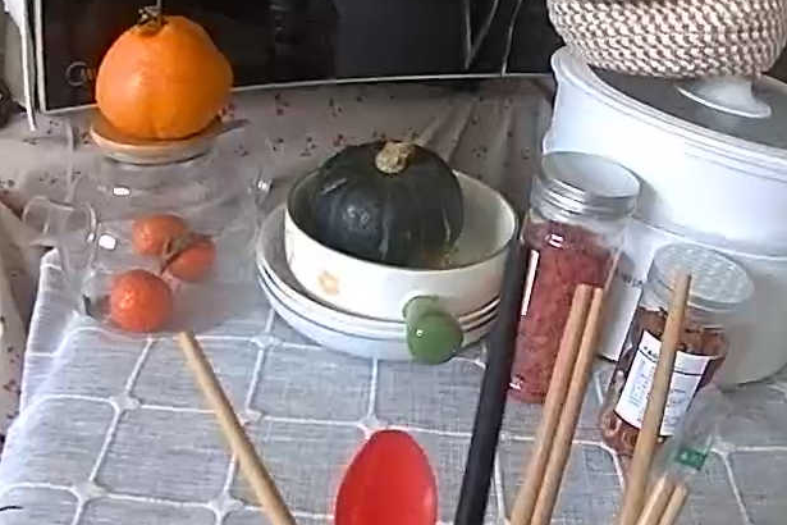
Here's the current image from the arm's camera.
Input: Does the green squash at pixel 383,201 have a width larger than 6 centimeters?
A) Yes
B) No
Output: A
Input: how far the red spoon at pixel 389,484 from the green squash at pixel 383,201
A) 14.0 centimeters
B) 133.9 centimeters
C) 29.7 centimeters
D) 63.1 centimeters
Output: C
Input: Depth estimate for the green squash at pixel 383,201, please.
A) 23.5 centimeters
B) 12.0 centimeters
C) 90.7 centimeters
D) 46.2 centimeters
Output: D
